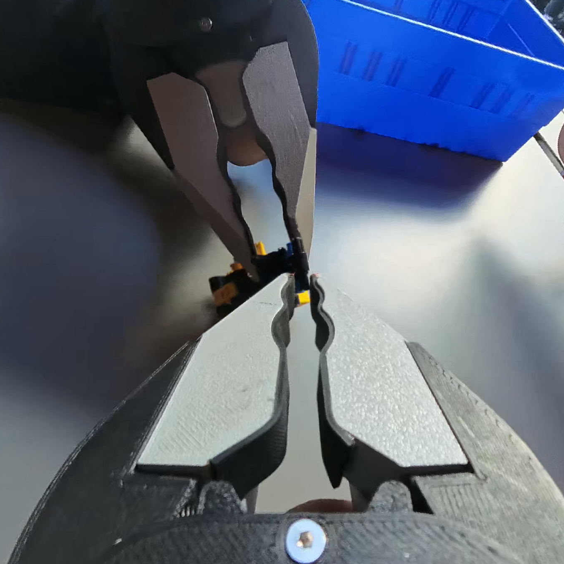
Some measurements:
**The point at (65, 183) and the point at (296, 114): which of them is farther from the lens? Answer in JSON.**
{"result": "point at (65, 183)"}

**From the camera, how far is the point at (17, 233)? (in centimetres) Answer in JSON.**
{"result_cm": 22.1}

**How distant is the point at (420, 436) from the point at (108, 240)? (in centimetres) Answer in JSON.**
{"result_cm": 22.4}

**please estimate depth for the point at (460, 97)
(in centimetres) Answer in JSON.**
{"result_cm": 33.1}

